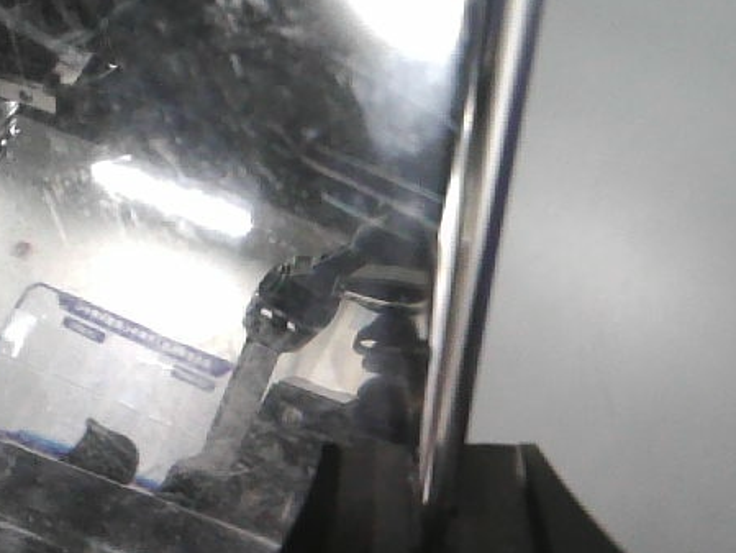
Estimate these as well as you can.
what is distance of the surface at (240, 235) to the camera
It's 23.6 centimeters away.

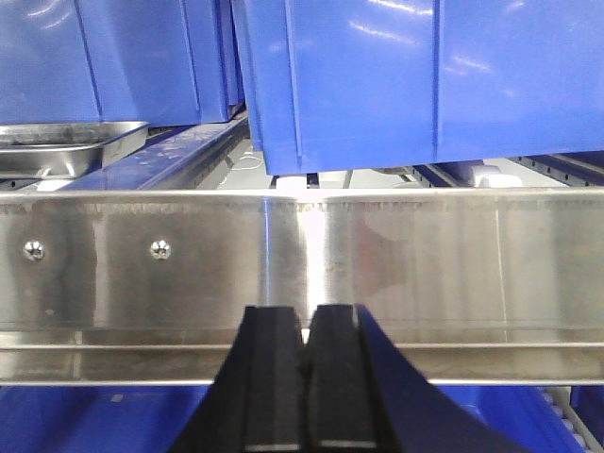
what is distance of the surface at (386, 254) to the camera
It's 22.1 centimeters away.

